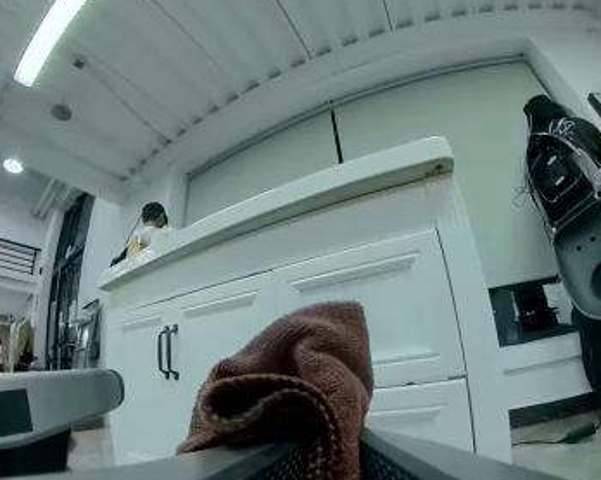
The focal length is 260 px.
> If I drew a straight line from the cloth near [294, 385] to the cabinet near [327, 294], how long would it be? No need to be exact.
13 in
> Is the cloth near [294, 385] farther from the camera than the cabinet near [327, 294], or is it the other way around?
The cabinet
> whats closer to the camera pixel [168, 422] or pixel [246, 101]
Pixel [168, 422]
> Which is farther away in this picture, pixel [489, 228] or pixel [398, 87]?
Pixel [398, 87]
> Compare the depth of pixel [183, 422] and pixel [372, 68]. Which is farther?
Pixel [372, 68]
> Length of the straight line joining pixel [548, 265] and pixel [183, 422]? No need to be exact.
67 in
> Judging from the image, how far is pixel [489, 228] from pixel [372, 68]? No need to be exact.
63 in
